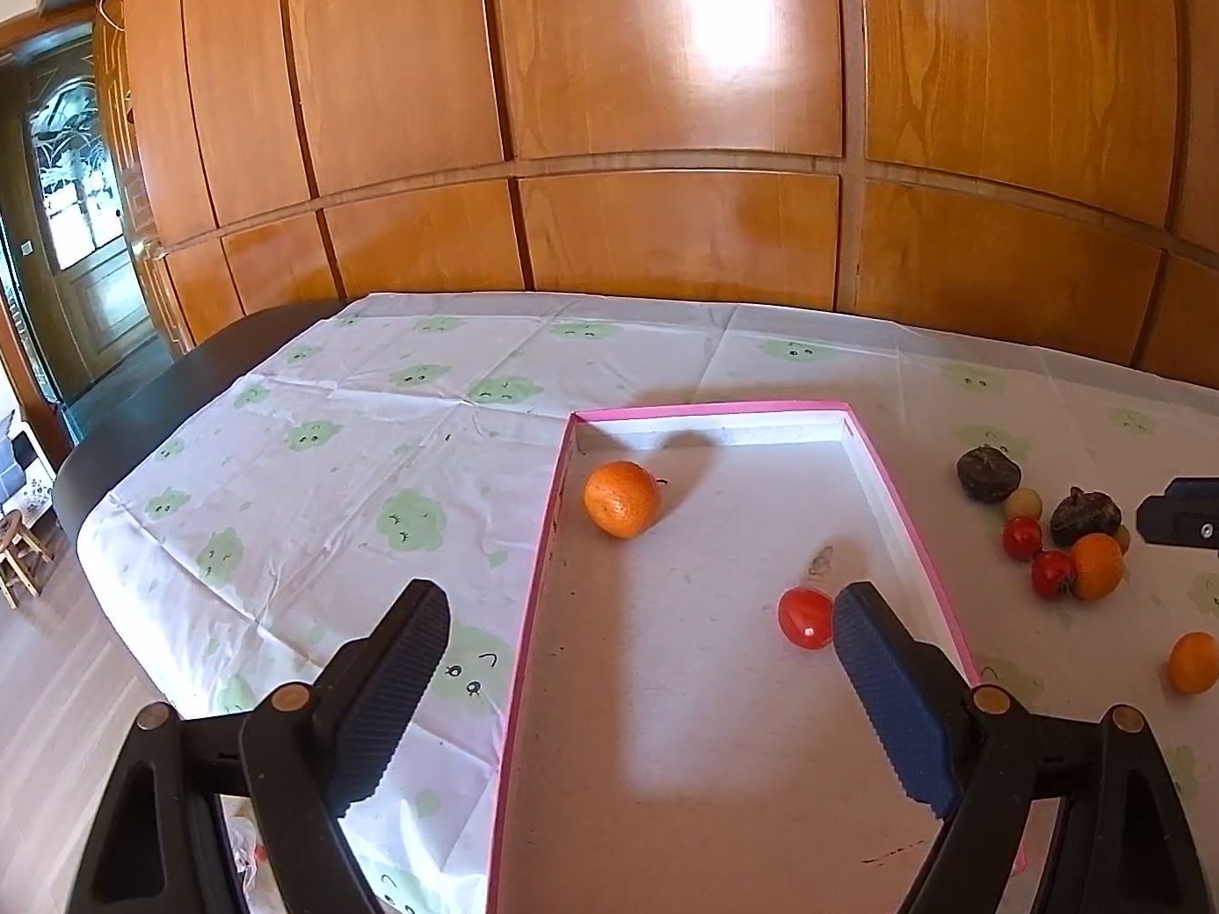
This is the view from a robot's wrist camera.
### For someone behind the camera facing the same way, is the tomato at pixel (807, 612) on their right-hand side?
yes

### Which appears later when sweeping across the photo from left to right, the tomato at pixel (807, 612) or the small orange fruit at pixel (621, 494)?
the tomato

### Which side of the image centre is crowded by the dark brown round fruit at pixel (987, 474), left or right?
right

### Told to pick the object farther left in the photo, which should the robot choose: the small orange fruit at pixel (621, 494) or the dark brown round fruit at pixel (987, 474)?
the small orange fruit

